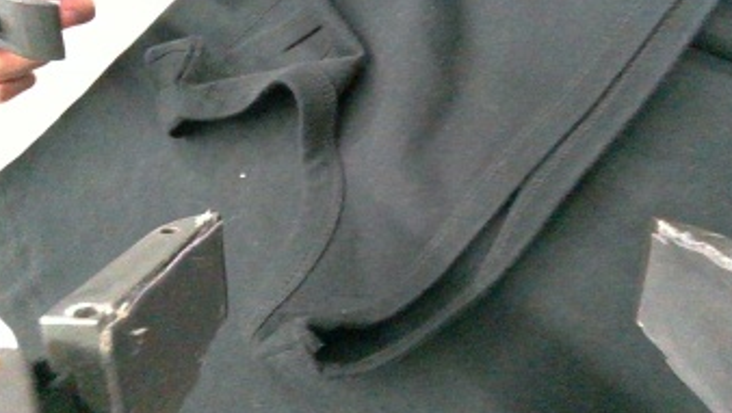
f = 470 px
Question: please estimate depth for pixel (263, 208)
A: 19.9 cm
B: 30.7 cm
Answer: A

Question: In the actual world, pixel (263, 208) is how far from the garment near (486, 156)?
A: 9.3 cm
B: 17.9 cm
Answer: A

Question: Compute the depth difference, the garment near (486, 156) minus pixel (629, 370).
A: 4.7 cm
B: 7.2 cm
Answer: A

Question: how far past pixel (544, 344) is pixel (367, 27), depth-wise
A: 6.4 cm
B: 9.2 cm
C: 4.5 cm
Answer: B

Question: Looking at this photo, what's the depth of pixel (165, 163)?
A: 23.9 cm
B: 77.3 cm
C: 43.0 cm
Answer: A

Question: how far is it pixel (557, 24) to pixel (367, 27)
A: 5.5 cm
B: 8.8 cm
Answer: B

Question: Find the real distance, not the image one, between pixel (172, 176) and pixel (544, 344).
A: 18.5 cm
B: 28.0 cm
C: 12.2 cm
Answer: A

